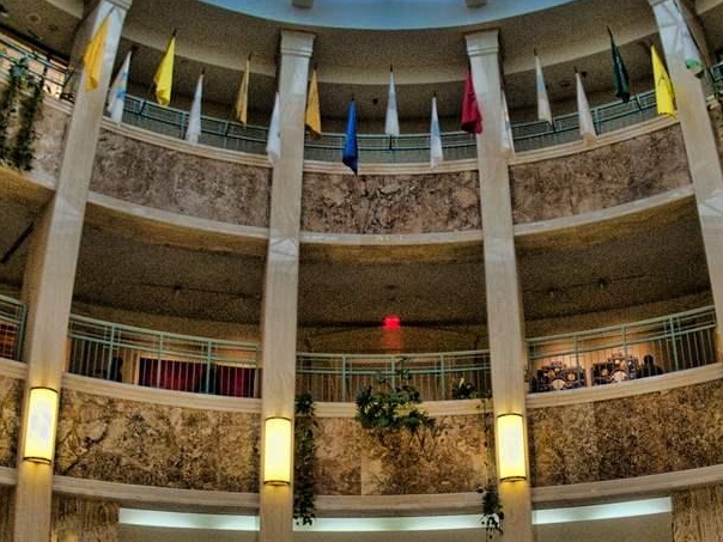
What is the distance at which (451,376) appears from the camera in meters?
18.0

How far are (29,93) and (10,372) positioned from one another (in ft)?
13.2

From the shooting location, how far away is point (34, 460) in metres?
14.2

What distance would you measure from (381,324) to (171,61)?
6336 millimetres

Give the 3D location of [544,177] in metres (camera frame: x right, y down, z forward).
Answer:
(3.00, -1.51, 16.85)

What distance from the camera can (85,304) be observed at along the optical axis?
60.9ft

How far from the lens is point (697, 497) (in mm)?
14754

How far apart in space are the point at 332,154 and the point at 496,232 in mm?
3350

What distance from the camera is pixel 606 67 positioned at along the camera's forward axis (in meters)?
18.6

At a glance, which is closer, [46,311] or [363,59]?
[46,311]

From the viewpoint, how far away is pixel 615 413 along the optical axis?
15.3 m

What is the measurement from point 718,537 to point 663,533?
341 cm

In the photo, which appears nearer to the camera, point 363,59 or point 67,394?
point 67,394

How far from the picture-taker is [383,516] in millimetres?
15754

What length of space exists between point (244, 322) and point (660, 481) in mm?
8257

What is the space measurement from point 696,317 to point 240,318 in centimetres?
815

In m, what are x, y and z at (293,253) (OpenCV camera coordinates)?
(-1.05, -0.27, 16.65)

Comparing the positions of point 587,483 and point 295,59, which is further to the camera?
point 295,59

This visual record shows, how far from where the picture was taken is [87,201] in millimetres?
15680

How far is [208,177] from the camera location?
16.8 meters

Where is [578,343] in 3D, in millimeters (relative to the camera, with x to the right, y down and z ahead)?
(3915, 1320, 18423)
